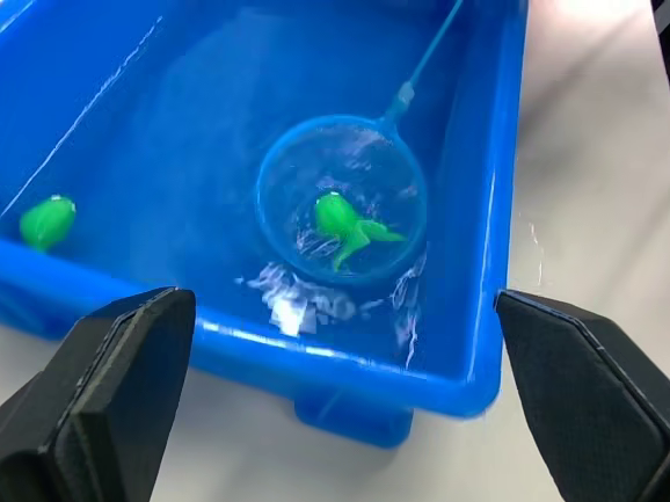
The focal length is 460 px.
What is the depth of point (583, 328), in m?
0.071
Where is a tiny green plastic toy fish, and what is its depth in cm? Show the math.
Position in the image: (46, 223)
Edges: (23, 237), (74, 208)
Apparent size = sqrt((74 - 23)^2 + (237 - 208)^2) = 59 px
Actual size: about 2.1 cm
Distance from the camera = focal length * actual size / apparent size = 460 * 2.1 / 59 = 16.4 cm
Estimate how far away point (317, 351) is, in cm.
11.6
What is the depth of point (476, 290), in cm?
12.8
